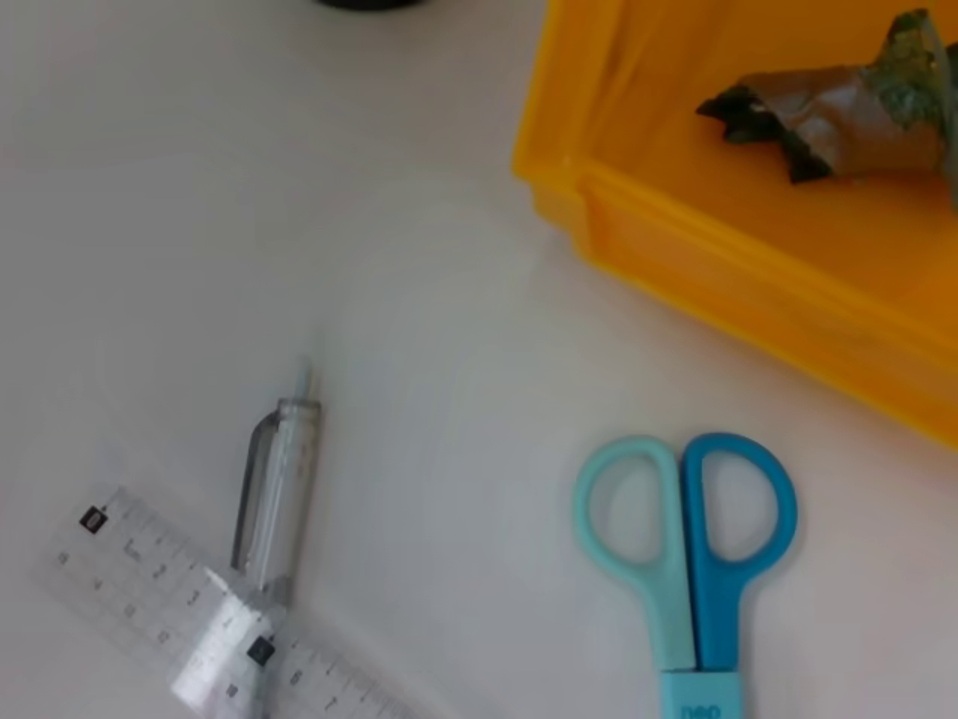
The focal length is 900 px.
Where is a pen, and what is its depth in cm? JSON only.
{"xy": [277, 486], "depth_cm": 22.4}
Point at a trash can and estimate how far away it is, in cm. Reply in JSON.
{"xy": [719, 225], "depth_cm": 17.6}
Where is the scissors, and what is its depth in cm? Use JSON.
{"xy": [689, 525], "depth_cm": 21.8}
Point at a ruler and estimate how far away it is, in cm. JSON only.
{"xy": [196, 637], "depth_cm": 21.7}
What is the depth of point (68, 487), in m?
0.231
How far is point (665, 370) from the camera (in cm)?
23.0
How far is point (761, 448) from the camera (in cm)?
22.2
